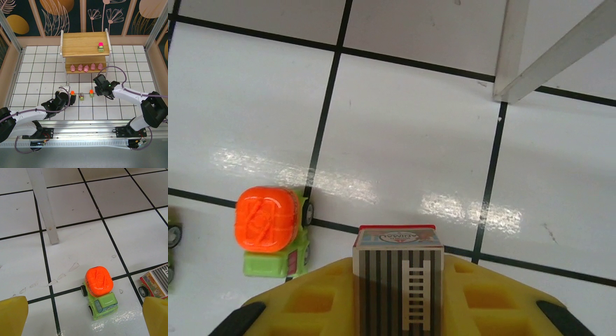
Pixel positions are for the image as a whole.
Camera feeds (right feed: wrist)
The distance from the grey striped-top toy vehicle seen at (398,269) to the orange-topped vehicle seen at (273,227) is 69 mm.
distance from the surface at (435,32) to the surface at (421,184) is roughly 89 mm
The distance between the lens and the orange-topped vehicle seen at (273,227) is 120 mm.
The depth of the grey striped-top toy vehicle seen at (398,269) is 78 mm.
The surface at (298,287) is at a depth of 70 mm.
